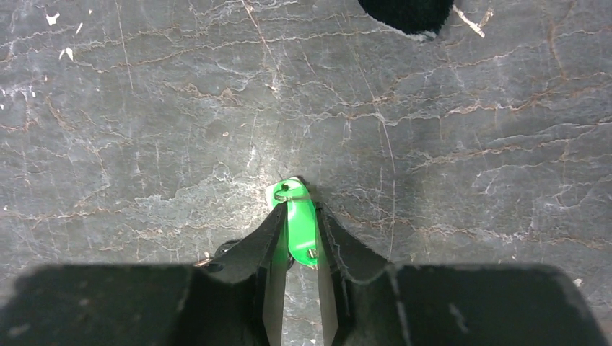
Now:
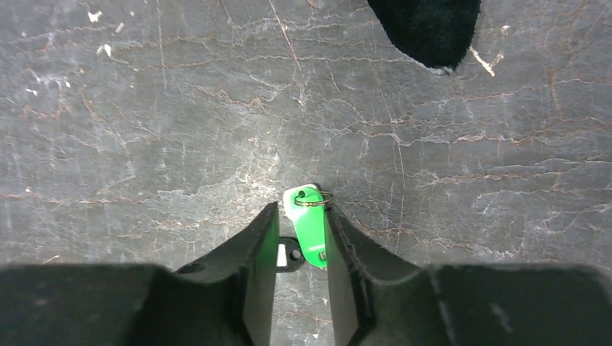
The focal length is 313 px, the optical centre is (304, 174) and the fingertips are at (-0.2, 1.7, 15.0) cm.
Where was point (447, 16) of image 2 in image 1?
out of view
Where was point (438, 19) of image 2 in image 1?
out of view
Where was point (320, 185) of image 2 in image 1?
[303, 177]
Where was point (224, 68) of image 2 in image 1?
[191, 59]
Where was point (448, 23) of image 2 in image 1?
out of view
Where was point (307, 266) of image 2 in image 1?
[297, 266]
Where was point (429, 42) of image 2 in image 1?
[406, 3]
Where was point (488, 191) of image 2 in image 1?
[489, 167]
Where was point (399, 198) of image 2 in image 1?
[390, 184]
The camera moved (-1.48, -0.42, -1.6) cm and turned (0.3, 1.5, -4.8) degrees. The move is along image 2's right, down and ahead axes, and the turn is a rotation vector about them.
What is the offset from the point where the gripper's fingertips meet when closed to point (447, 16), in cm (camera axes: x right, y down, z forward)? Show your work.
Same point in image 1: out of view, so can't triangulate
Estimated depth ≈ 14.6 cm
Right of the camera = (x − centre x) × depth ÷ focal length = (447 − 304) × 14.6 ÷ 313 = 6.7 cm
Down from the camera = (y − centre y) × depth ÷ focal length = (16 − 174) × 14.6 ÷ 313 = -7.4 cm
Offset = (right, down, depth) − fingertips = (6.7, -7.4, 14.6) − (-0.2, 1.7, 15.0) = (6.9, -9.1, -0.4) cm
Is that point where the fingertips would close? no
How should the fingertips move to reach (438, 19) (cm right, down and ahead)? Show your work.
Same point in image 1: out of view, so can't triangulate
Estimated depth ≈ 14.7 cm
Right of the camera = (x − centre x) × depth ÷ focal length = (438 − 304) × 14.7 ÷ 313 = 6.3 cm
Down from the camera = (y − centre y) × depth ÷ focal length = (19 − 174) × 14.7 ÷ 313 = -7.3 cm
Offset = (right, down, depth) − fingertips = (6.3, -7.3, 14.7) − (-0.2, 1.7, 15.0) = (6.5, -9.0, -0.3) cm
Is that point where the fingertips would close? no
